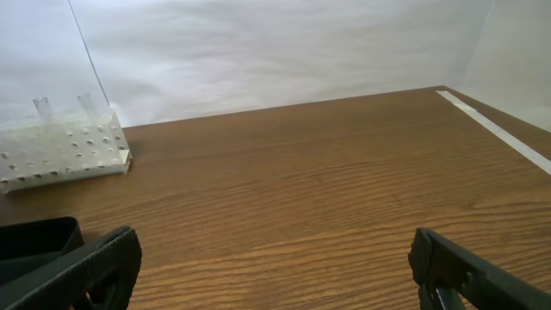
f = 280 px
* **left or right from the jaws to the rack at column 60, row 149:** Left.
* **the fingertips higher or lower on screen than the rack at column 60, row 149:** Lower.
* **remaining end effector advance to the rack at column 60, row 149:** 26.1 cm.
